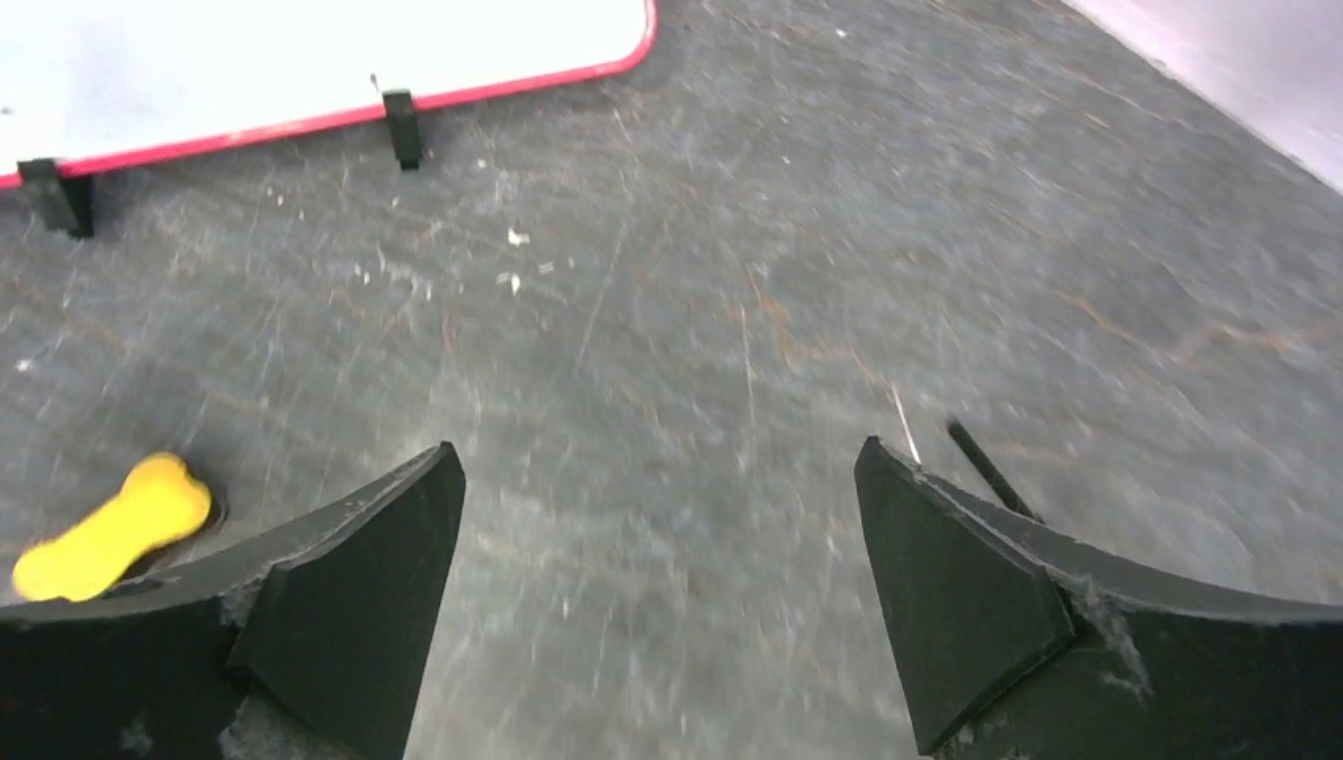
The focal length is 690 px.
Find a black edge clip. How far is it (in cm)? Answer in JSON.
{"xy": [57, 193], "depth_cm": 30.0}
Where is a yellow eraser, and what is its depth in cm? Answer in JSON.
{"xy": [155, 513], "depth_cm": 28.0}
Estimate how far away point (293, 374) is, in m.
0.320
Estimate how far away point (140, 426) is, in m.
0.307
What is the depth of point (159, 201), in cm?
33.3
